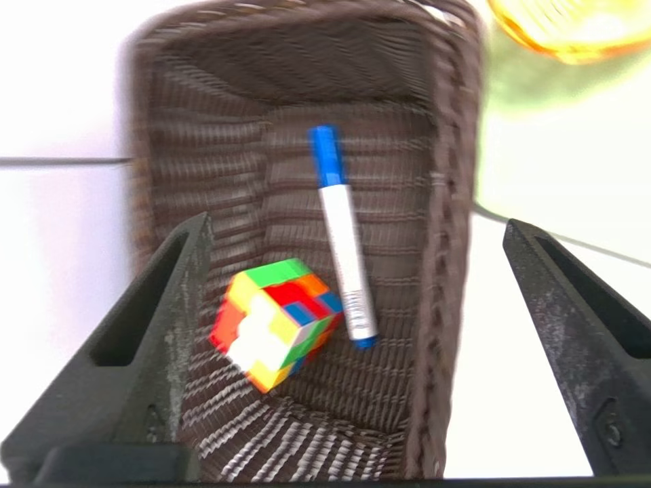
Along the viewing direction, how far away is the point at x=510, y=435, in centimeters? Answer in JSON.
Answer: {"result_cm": 27.1}
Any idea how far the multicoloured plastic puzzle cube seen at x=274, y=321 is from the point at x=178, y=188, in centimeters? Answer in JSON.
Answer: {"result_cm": 10.5}
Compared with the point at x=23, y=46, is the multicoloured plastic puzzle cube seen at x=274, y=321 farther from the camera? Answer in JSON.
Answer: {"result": true}
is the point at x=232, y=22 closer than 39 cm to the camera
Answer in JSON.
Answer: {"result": true}
